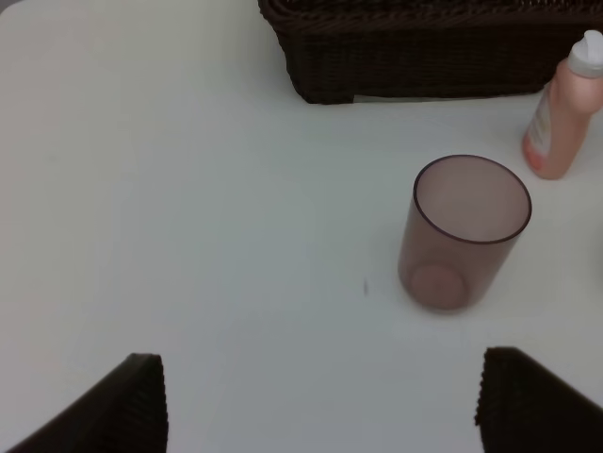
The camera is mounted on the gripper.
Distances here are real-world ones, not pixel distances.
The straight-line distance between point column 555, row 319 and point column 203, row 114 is 34 cm.
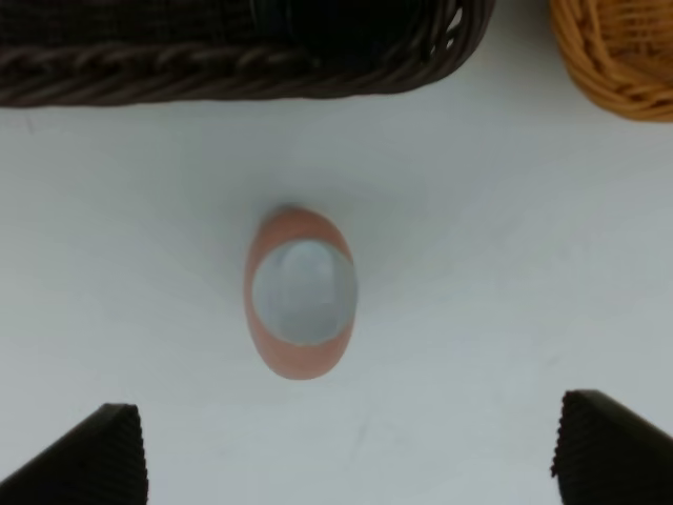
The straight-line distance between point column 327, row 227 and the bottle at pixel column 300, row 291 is 11 cm.
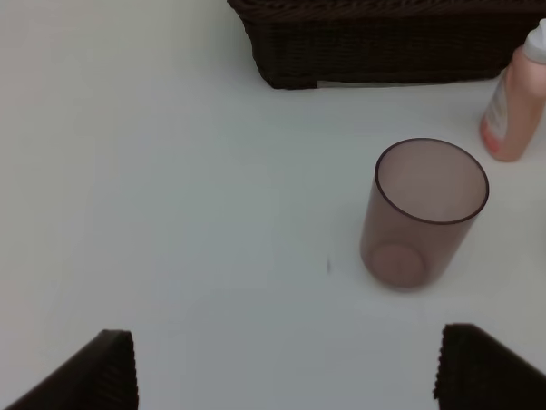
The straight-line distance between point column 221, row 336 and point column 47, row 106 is 28 cm.
